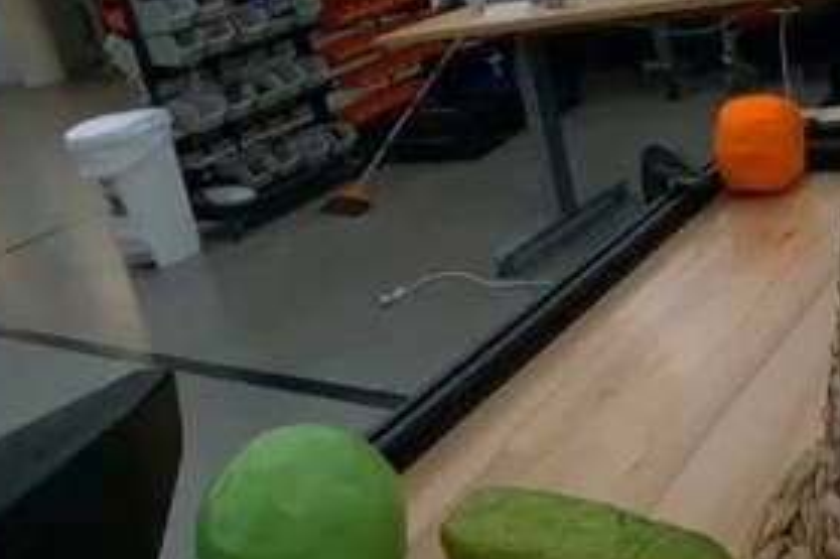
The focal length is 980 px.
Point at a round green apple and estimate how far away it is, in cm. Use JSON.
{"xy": [303, 512], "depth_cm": 35.8}
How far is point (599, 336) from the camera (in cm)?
58.7
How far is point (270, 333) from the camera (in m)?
2.96
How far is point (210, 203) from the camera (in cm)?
410.1
